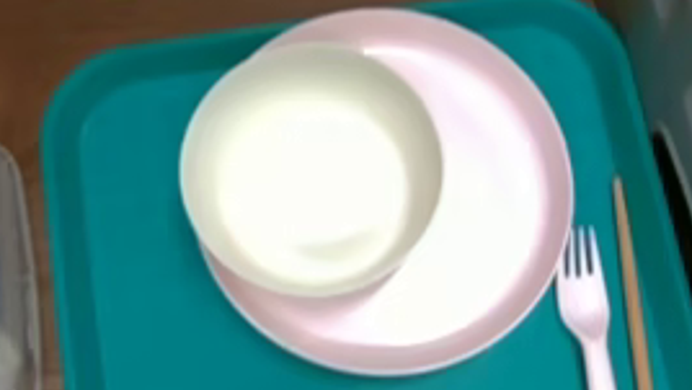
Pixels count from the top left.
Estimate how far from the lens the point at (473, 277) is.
Approximately 16.3 in.
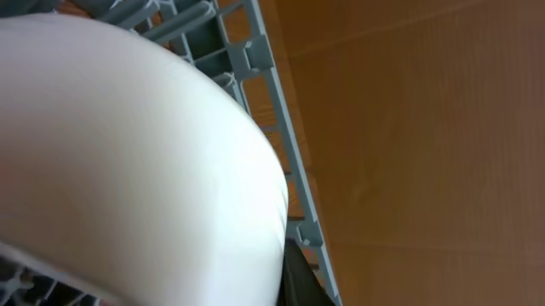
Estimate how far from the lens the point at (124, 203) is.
Approximately 2.3 in.
